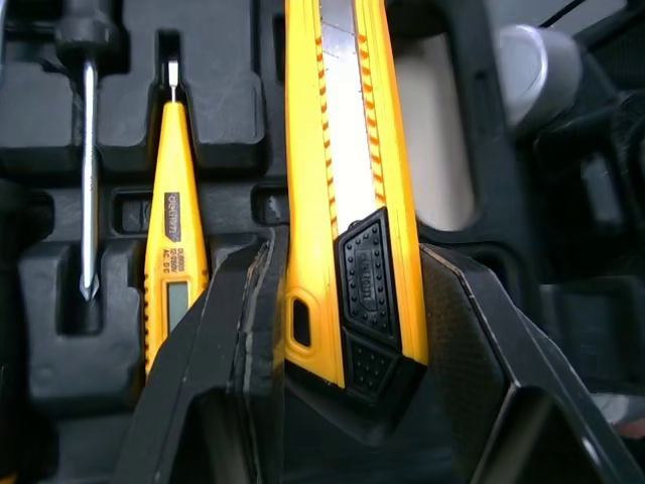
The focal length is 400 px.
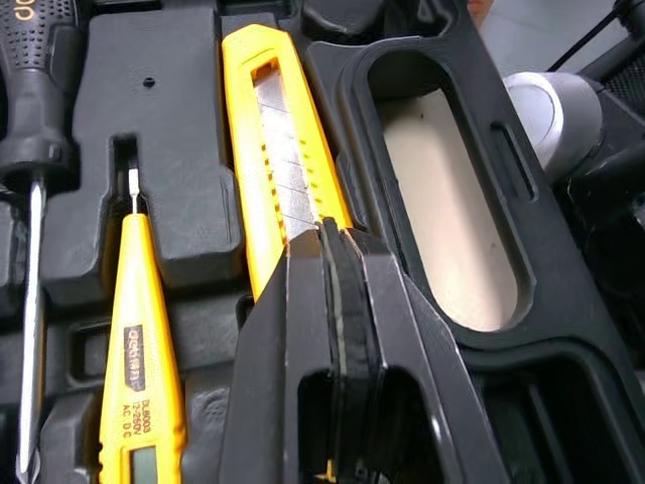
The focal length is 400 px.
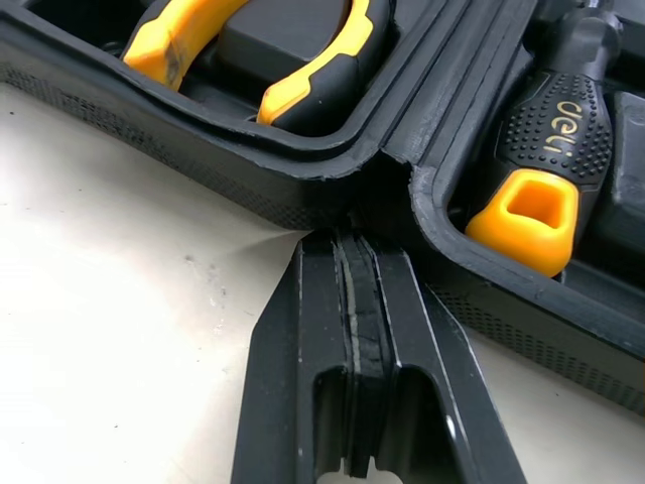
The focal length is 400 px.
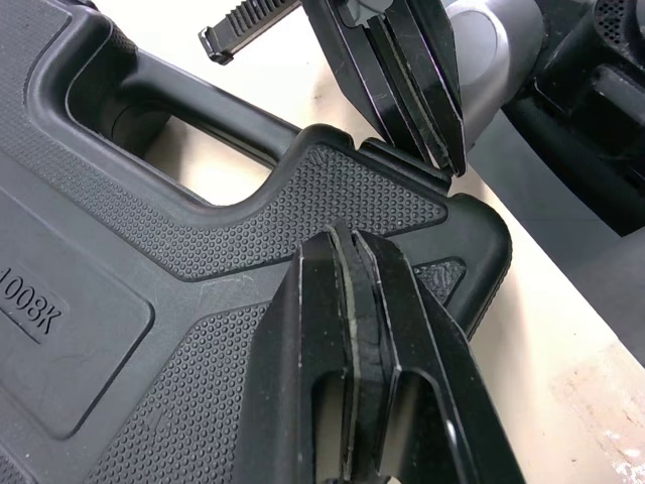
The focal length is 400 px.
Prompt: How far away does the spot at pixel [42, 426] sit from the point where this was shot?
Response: Roughly 9.8 centimeters

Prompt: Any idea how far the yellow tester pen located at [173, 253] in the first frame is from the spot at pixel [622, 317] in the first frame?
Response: Roughly 13.1 centimeters

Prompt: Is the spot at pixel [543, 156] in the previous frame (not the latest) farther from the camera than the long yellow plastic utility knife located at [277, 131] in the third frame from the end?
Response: No

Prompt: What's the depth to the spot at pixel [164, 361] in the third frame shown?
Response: Roughly 8.6 centimeters

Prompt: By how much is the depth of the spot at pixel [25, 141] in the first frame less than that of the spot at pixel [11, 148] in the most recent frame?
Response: 2.1 centimeters

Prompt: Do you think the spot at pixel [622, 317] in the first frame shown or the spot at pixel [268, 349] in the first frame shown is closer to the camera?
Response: The spot at pixel [268, 349] in the first frame shown

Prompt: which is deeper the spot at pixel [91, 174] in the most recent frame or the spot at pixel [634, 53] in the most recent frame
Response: The spot at pixel [634, 53] in the most recent frame

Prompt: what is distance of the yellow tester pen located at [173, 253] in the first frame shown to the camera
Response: Roughly 11.0 centimeters

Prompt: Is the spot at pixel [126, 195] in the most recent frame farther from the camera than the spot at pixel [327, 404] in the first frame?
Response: Yes

